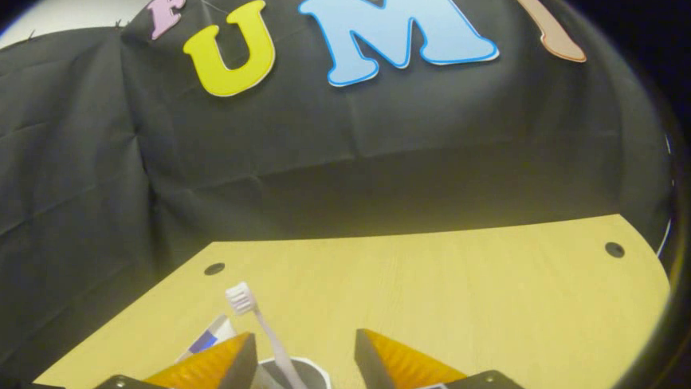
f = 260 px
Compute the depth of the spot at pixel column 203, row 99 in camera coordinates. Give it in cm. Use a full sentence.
The range from the camera to the spot at pixel column 203, row 99 is 61.6 cm.
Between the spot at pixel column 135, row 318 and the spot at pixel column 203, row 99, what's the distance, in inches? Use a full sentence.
Between the spot at pixel column 135, row 318 and the spot at pixel column 203, row 99, the distance is 26.5 in.
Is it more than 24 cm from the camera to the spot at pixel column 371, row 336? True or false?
false
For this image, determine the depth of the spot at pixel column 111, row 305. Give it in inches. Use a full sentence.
Relative to the camera, the spot at pixel column 111, row 305 sits at a depth of 22.9 in.
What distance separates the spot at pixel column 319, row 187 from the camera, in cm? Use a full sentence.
The spot at pixel column 319, row 187 sits 59.9 cm from the camera.
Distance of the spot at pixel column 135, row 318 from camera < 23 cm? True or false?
false
